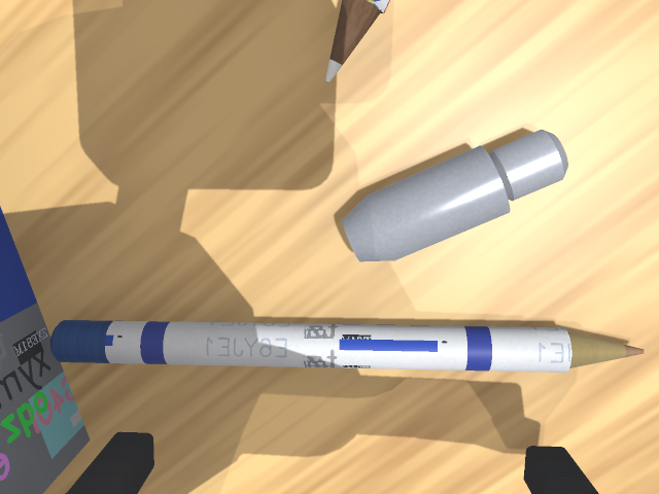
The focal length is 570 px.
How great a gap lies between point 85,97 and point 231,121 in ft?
0.110

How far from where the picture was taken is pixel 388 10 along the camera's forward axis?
0.393 feet

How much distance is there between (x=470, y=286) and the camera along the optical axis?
0.131 m

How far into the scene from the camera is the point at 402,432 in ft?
0.460

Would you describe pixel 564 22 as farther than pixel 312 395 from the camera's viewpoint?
No

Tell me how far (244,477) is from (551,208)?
0.329 ft

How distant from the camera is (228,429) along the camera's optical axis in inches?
5.64

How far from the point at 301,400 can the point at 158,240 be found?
52mm

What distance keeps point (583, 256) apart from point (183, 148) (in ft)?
0.308

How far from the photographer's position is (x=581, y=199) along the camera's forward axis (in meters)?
0.125

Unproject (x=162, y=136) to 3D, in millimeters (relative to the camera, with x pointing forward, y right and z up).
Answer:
(129, -38, 25)

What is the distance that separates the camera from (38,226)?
0.135m

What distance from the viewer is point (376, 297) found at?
0.133m

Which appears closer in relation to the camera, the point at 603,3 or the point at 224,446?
the point at 603,3

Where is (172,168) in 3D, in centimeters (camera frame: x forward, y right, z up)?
(13.0, -3.6, 1.8)

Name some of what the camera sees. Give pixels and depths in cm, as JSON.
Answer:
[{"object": "plug", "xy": [452, 197], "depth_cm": 11.2}, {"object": "pen", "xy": [332, 346], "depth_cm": 12.6}]

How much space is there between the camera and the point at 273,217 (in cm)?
13.1
